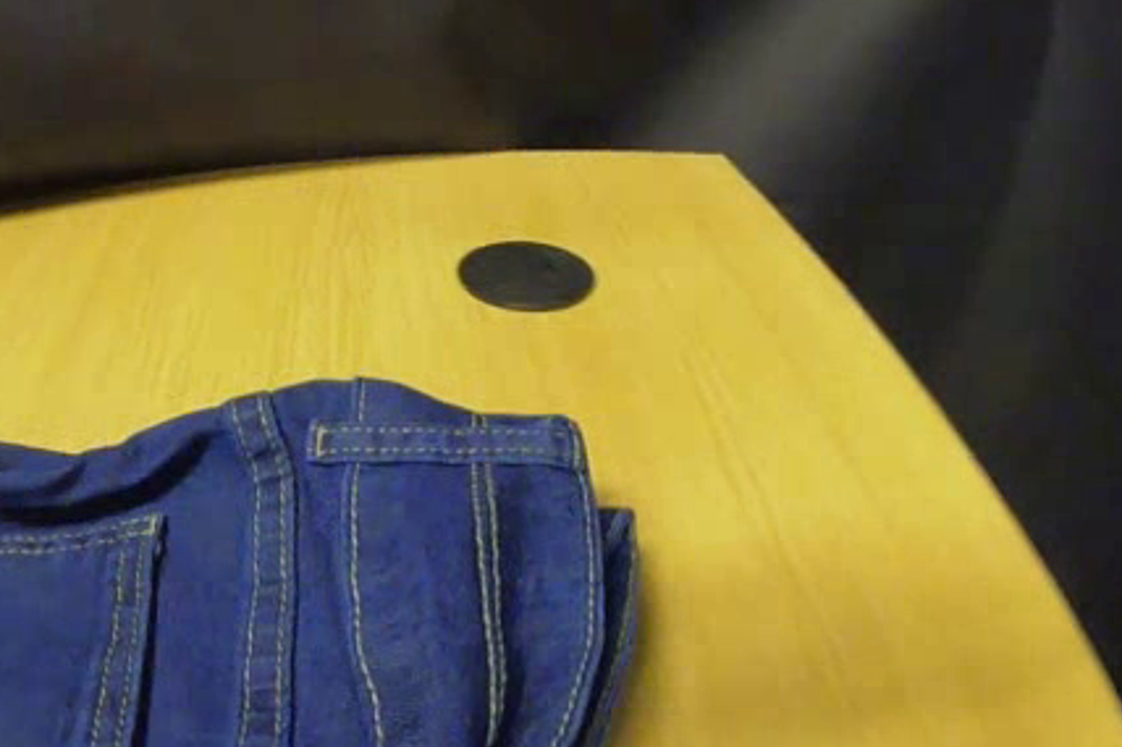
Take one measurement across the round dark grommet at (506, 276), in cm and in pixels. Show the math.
Actual span ≈ 5.6 cm
Edges: (460, 276), (593, 276)
Apparent span = 593 − 460 = 133 px
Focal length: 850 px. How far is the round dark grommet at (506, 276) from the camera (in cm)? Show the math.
Depth = focal length × actual span / apparent span = 850 × 5.6 / 133 = 35.8 cm
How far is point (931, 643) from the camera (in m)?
0.206
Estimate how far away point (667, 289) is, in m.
0.337
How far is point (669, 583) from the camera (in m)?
0.225
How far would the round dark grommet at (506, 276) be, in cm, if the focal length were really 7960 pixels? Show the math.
Depth = focal length × actual span / apparent span = 7960 × 5.6 / 133 = 335.2 cm
